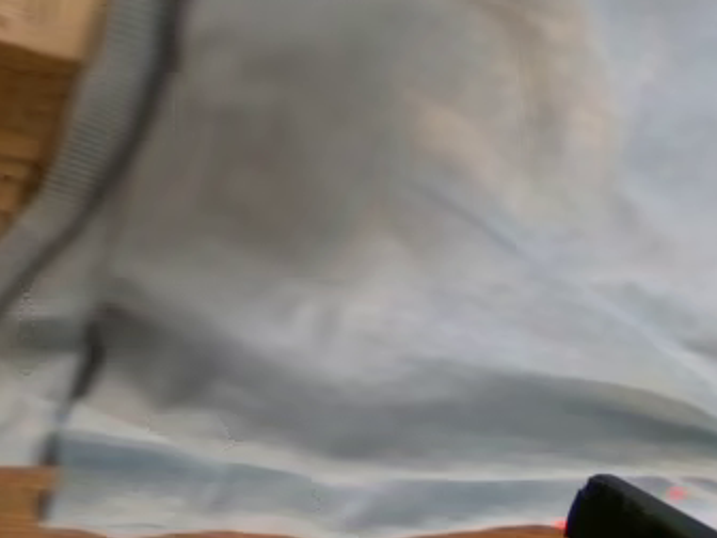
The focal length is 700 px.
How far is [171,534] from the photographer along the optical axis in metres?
0.232

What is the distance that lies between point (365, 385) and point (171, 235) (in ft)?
0.247

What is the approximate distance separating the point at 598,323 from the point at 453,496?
0.267 feet

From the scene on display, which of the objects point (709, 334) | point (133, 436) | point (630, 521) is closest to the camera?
point (630, 521)

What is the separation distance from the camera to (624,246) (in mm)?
191

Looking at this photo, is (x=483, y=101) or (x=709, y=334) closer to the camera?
(x=483, y=101)

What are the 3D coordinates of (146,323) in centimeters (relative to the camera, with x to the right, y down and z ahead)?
(-5.5, 1.4, 17.4)

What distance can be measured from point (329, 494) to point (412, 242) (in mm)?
102

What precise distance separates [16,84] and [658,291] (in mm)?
172

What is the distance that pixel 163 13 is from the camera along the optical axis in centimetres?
13.0

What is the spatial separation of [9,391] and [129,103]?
93mm

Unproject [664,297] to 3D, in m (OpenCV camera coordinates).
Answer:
(0.082, 0.008, 0.206)

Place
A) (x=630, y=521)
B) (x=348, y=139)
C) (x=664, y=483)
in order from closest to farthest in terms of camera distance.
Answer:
(x=630, y=521) < (x=348, y=139) < (x=664, y=483)

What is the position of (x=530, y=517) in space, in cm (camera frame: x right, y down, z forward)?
(6.0, 8.9, 26.3)

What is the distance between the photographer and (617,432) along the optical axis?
9.44 inches

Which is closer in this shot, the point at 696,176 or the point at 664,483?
the point at 696,176

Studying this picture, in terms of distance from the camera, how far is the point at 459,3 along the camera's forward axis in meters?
0.142

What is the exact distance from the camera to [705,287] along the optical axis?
0.206m

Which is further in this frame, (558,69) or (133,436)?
(133,436)

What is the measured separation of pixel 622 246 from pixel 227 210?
0.103 m

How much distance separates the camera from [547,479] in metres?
0.249

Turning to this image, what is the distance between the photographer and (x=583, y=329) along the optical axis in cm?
20.7

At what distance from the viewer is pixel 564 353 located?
0.695ft
